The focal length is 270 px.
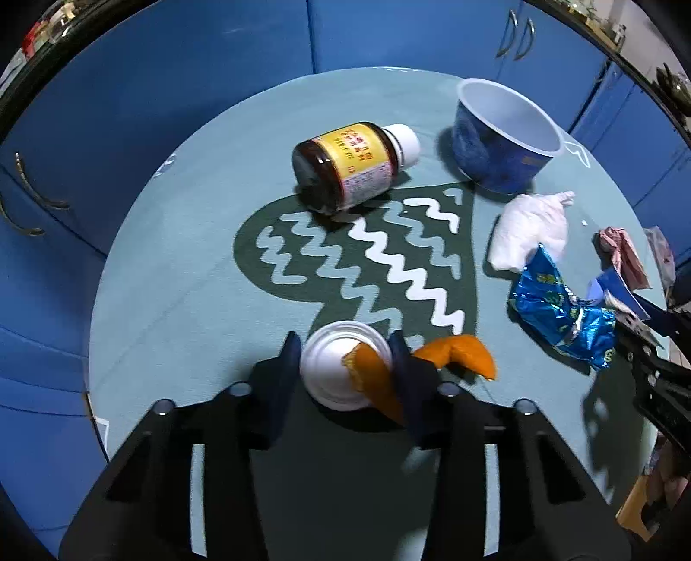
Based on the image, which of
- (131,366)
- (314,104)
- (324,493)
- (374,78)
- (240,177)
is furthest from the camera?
(374,78)

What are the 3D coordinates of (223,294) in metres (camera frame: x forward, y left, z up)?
(0.137, 0.067, -0.009)

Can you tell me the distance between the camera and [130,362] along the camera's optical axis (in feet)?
0.396

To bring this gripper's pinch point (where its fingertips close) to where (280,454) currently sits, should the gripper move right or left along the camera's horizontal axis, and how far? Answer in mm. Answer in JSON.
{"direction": "left", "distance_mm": 31}

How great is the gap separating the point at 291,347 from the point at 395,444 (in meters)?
0.068

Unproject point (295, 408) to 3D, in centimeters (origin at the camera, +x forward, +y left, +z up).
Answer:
(11.5, 2.3, -6.2)

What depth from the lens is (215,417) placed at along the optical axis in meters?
0.062

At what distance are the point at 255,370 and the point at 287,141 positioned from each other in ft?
0.545

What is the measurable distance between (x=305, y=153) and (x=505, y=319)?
13.7cm

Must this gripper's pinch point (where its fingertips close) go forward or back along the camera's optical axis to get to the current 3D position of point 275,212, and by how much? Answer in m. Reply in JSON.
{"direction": "forward", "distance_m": 0.025}

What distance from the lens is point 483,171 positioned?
0.496 ft

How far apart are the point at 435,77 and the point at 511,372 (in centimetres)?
30.6

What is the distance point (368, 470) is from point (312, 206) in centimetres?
14.4

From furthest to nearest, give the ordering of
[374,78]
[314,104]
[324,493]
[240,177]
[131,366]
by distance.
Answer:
[374,78], [314,104], [240,177], [131,366], [324,493]

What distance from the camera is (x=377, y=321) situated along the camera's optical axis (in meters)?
0.130

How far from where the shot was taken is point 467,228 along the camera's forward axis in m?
0.150

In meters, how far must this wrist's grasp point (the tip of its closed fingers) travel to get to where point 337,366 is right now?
0.015

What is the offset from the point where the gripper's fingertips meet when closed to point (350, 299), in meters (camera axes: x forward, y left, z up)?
(0.004, -0.004, 0.024)

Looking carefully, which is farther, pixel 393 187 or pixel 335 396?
pixel 393 187

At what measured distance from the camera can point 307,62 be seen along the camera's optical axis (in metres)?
0.220

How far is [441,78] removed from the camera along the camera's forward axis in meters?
0.231

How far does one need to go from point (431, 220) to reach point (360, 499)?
159 millimetres

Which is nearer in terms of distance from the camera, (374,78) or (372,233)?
(372,233)

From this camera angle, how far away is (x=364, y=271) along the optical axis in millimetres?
140

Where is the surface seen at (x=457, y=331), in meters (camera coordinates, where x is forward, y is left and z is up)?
(0.127, -0.058, -0.028)

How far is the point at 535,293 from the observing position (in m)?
0.118
